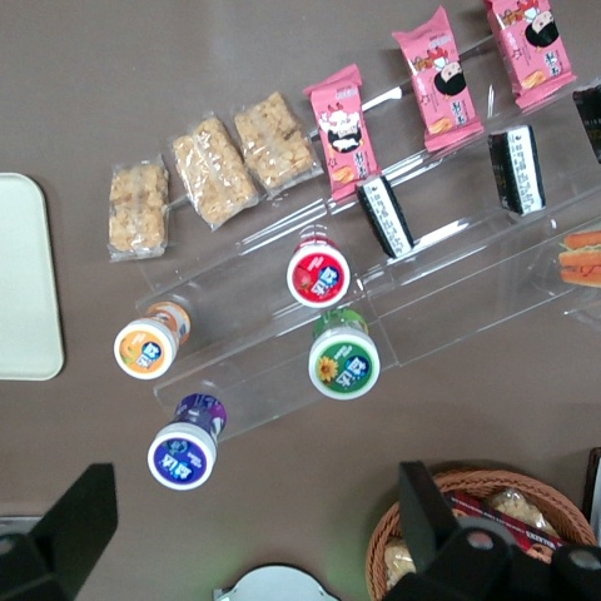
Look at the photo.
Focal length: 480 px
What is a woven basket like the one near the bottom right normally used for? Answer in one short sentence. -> It is used for holding or carrying things such as snacks.
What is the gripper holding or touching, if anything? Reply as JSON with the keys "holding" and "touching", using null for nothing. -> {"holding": null, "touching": null}
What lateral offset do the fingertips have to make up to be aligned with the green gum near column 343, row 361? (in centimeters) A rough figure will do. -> About 5 cm to the right.
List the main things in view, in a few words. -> Pink snack packets, clear-wrapped snacks, black-and-white packs, white-lidded tubs, clear rack, basket
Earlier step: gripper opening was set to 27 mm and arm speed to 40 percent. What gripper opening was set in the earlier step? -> 27 mm
